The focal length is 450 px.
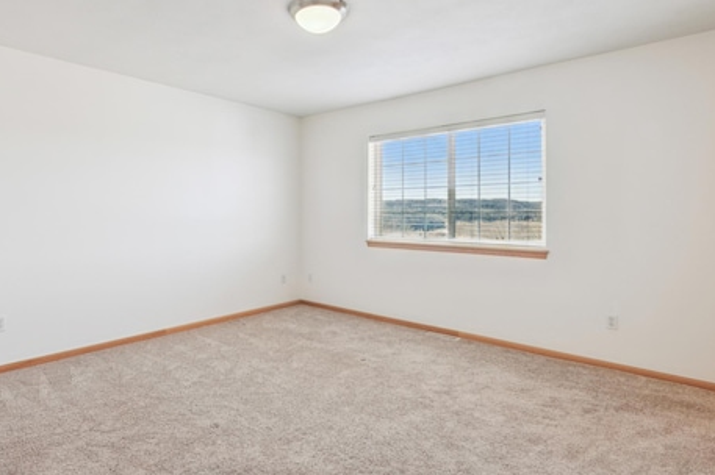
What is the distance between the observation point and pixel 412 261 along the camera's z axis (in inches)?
189

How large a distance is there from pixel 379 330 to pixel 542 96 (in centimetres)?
264

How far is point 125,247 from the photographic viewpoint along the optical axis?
4.01 m

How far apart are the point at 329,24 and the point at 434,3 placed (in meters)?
0.63

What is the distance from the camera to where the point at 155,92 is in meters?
4.17

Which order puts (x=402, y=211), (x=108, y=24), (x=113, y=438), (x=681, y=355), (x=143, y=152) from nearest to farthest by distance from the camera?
1. (x=113, y=438)
2. (x=108, y=24)
3. (x=681, y=355)
4. (x=143, y=152)
5. (x=402, y=211)

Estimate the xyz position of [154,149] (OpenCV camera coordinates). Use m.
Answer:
(-1.97, -0.86, 4.19)

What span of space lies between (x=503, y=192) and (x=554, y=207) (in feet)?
1.57

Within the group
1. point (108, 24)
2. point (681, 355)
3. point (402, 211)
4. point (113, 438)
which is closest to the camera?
point (113, 438)

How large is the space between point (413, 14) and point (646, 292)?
2.62 meters

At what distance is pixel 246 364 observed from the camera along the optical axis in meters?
3.56

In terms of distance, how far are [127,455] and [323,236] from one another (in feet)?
11.9

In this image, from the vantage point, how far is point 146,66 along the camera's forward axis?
12.0ft

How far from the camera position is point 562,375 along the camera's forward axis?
3.52 metres

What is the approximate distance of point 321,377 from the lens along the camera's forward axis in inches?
132

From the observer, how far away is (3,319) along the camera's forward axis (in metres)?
3.24

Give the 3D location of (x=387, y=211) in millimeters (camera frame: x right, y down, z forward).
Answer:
(318, -301, 5139)

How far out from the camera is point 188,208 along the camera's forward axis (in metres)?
4.52

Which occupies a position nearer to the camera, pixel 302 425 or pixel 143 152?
pixel 302 425

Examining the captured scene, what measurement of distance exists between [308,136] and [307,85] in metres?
1.39

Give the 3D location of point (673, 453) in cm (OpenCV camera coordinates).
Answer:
(157, 108, 245)

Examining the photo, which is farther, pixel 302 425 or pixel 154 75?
pixel 154 75
